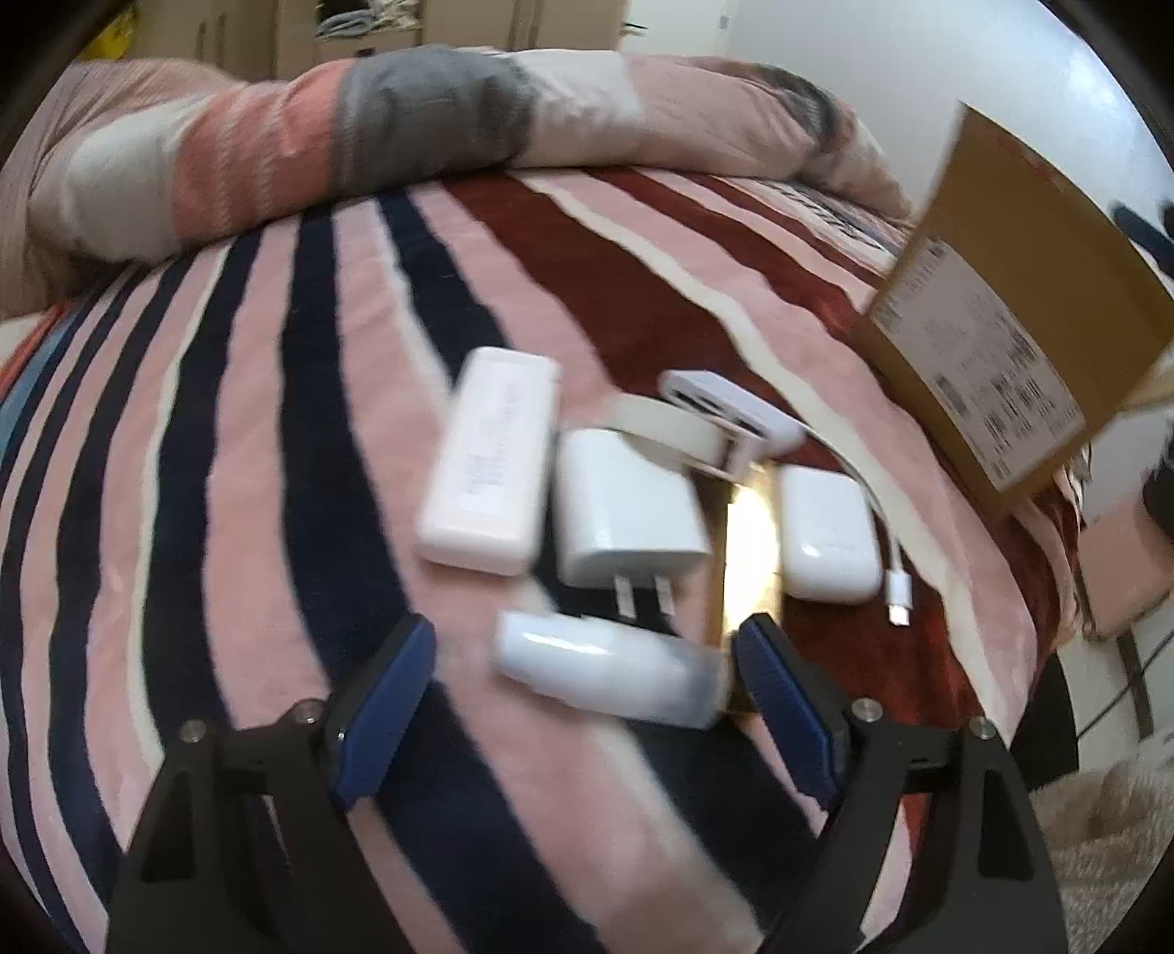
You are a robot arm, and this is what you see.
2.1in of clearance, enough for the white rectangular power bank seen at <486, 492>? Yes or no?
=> Yes.
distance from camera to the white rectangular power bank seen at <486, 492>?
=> About 5.1in.
